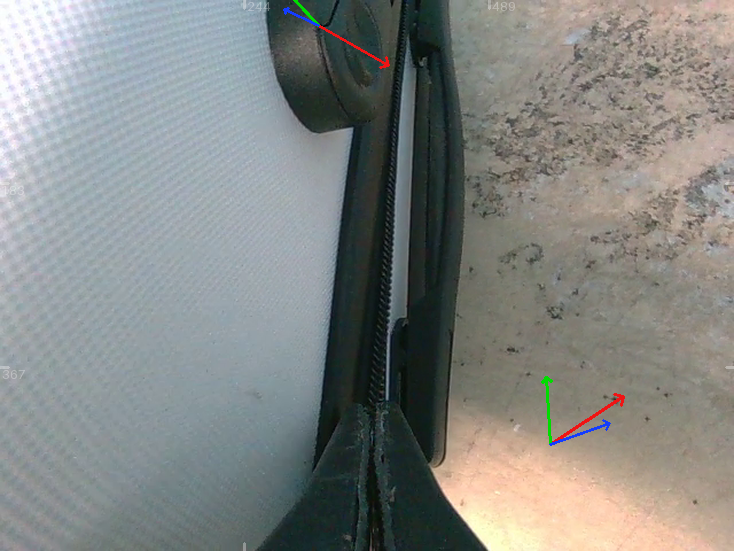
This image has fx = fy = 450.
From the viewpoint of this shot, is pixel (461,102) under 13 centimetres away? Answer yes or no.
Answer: No
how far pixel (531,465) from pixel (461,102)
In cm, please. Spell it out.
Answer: Twenty centimetres
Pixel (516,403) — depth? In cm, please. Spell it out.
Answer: Twenty centimetres
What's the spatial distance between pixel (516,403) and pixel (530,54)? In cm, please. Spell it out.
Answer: Twenty centimetres
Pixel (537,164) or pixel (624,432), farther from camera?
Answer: Pixel (537,164)
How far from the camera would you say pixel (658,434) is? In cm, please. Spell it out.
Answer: Eighteen centimetres
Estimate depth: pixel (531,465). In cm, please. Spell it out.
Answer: Nineteen centimetres
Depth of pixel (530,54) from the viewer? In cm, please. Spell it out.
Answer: Twenty-six centimetres
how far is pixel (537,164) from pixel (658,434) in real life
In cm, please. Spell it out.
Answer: Fourteen centimetres
